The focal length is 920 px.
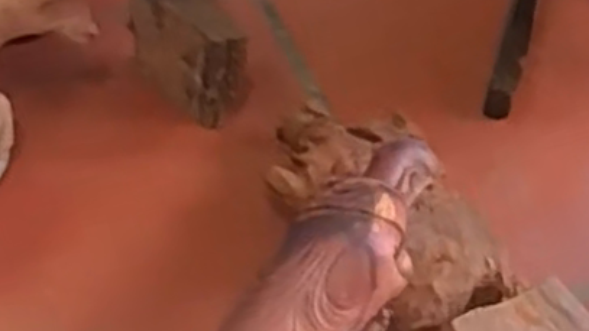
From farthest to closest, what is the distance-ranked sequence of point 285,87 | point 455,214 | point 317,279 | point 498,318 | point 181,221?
point 285,87 → point 181,221 → point 455,214 → point 498,318 → point 317,279

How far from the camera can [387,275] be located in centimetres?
64.7

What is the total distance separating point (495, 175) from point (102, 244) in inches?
15.59

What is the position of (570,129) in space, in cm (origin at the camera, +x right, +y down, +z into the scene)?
(28.9, -3.7, 97.0)

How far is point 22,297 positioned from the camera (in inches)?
32.40

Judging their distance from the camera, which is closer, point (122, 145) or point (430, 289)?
point (430, 289)

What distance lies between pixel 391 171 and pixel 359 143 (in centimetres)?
13.4

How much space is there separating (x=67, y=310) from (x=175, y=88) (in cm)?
25.8

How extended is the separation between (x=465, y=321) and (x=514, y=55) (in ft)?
1.235

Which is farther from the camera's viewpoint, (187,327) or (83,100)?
(83,100)

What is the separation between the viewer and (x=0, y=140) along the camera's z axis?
2.812 feet

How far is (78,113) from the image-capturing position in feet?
3.084

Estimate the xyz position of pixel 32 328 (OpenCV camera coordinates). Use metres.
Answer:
(-0.231, 0.144, 0.805)

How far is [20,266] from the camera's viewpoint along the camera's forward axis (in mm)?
839

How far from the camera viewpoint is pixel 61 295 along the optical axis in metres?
0.830

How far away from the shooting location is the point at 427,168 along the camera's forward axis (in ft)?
2.379

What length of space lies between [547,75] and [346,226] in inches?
18.02

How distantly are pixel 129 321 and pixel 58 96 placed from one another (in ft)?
0.866

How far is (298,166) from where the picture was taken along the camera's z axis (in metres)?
0.832

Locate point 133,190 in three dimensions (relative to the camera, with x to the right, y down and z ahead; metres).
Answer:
(-0.157, 0.024, 0.900)

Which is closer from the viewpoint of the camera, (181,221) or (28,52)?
(181,221)

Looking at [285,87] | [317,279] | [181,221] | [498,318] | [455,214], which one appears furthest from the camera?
[285,87]

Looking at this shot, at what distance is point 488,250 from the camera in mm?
754
